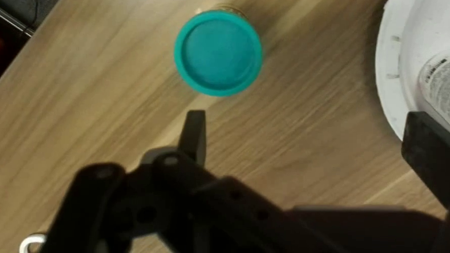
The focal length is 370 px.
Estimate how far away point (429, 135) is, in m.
0.138
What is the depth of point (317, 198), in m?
0.313
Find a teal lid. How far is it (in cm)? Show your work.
Location: (217, 49)
Edges: (174, 53), (261, 53)
Size in pixels = 261 - 174 = 87 px
Real size: about 4.9 cm
Distance = focal length * real size / size in pixels = 370 * 4.9 / 87 = 20.8 cm
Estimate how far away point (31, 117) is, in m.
0.297
